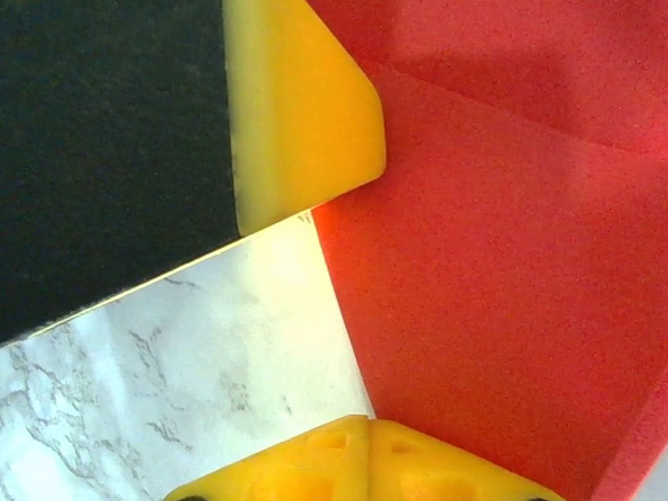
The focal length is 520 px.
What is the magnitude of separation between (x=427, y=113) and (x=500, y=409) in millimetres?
49

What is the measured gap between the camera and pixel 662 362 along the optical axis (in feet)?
0.217

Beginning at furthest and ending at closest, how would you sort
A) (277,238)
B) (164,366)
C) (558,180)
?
(164,366), (277,238), (558,180)

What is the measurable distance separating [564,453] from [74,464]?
0.147 metres

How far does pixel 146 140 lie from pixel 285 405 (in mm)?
71

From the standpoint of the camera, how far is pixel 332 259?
0.097m

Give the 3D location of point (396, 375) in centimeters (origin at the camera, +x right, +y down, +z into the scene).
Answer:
(1.1, 2.2, 9.1)

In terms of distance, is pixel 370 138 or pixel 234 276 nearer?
pixel 370 138

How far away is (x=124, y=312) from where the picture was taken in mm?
141

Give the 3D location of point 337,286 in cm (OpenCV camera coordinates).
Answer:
(0.1, 0.7, 9.7)

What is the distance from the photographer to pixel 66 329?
0.160 meters

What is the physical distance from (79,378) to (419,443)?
118 mm

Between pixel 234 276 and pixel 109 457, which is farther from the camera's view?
pixel 109 457

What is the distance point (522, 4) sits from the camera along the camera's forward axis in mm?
75

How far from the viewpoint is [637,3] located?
0.217 ft

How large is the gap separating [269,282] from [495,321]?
0.049 metres

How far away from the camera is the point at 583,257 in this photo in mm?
71

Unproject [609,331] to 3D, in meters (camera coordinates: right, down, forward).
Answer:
(0.038, 0.011, 0.070)

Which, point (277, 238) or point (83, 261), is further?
point (277, 238)

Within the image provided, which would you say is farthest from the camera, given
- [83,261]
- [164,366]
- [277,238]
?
[164,366]

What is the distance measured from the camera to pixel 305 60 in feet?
0.212

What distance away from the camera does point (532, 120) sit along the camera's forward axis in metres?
0.074

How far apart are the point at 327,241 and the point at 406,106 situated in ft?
0.095
